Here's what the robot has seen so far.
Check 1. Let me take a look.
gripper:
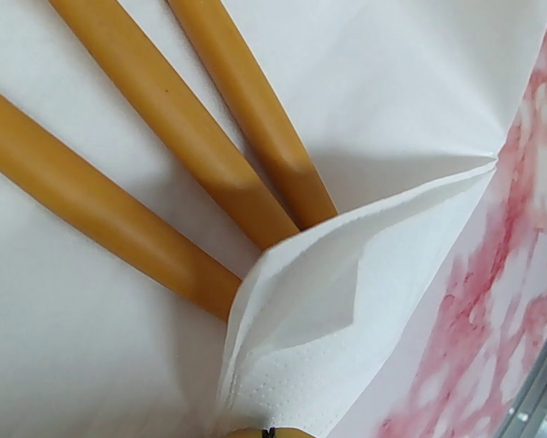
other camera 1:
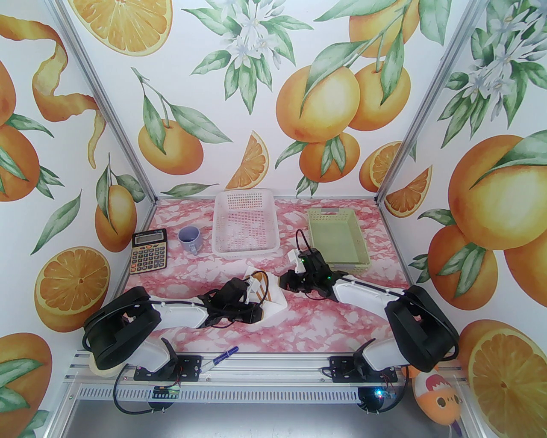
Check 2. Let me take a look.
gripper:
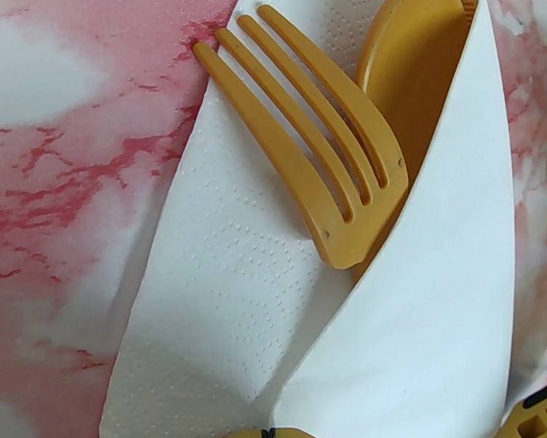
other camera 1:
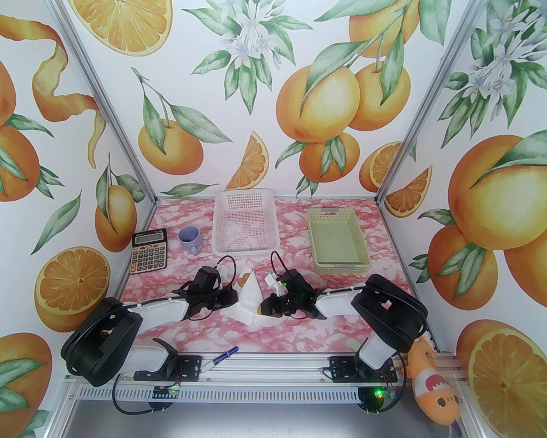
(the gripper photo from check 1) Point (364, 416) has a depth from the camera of 12 centimetres.
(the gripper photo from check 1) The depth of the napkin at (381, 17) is 11 centimetres.
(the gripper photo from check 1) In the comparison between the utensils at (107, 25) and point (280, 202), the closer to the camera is the utensils at (107, 25).
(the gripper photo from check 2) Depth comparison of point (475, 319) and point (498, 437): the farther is point (498, 437).
